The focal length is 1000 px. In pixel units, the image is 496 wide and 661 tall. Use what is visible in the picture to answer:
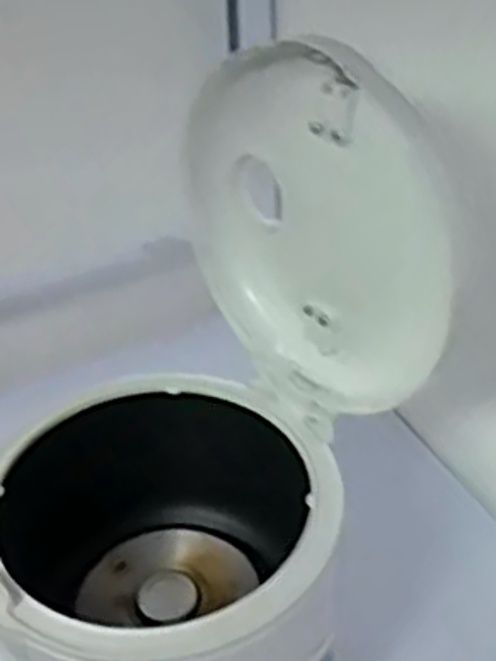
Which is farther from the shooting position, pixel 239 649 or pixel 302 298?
pixel 302 298

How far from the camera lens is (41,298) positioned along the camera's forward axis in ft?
3.075

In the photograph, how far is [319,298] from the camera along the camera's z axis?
589mm

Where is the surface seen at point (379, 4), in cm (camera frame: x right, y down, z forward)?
(10.4, -25.9, 78.8)

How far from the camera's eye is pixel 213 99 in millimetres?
572

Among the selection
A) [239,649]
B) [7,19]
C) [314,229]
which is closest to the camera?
[239,649]

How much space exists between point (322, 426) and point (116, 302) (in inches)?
16.38

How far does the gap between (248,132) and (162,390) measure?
177 millimetres

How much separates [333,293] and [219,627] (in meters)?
0.199

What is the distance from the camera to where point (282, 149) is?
0.554 m

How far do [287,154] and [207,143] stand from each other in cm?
5.8

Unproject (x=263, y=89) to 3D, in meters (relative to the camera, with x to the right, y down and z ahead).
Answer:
(0.008, -0.132, 0.544)

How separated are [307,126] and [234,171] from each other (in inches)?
2.89

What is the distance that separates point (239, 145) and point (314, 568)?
24.0cm

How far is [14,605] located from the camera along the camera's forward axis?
1.690 feet

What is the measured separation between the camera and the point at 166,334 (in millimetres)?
1011

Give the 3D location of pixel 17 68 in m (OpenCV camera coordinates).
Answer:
(-0.184, -0.209, 0.792)

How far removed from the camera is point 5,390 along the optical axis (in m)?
0.970

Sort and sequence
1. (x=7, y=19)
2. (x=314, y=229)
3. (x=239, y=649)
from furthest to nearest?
(x=7, y=19) > (x=314, y=229) > (x=239, y=649)

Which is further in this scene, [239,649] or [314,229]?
[314,229]

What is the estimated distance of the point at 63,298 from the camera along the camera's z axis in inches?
37.29

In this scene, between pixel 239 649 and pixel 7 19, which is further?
pixel 7 19

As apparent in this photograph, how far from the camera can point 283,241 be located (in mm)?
589
